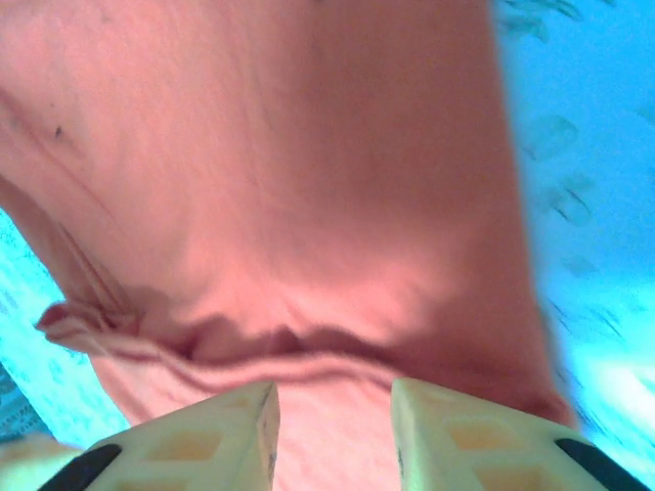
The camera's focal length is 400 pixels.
- So how far away from us is pixel [169, 143] in this picture?
- 0.120 metres
- Pixel [511, 157] vs pixel [194, 39]: is the first one nearer the camera?
- Yes
- What's the distance to pixel [188, 318] from the camera position?
- 0.148 metres
- Tell me the distance between pixel [188, 318] and pixel [302, 299].
- 0.057 metres
- Which is closer to where the photo was taken from, pixel [360, 124] or pixel [20, 348]?
- Pixel [360, 124]
- What's the depth of pixel [302, 299] in this frame?
- 0.114 metres
- Please compute the straight-line distance between pixel [169, 143] and pixel [194, 39].
- 0.033 metres
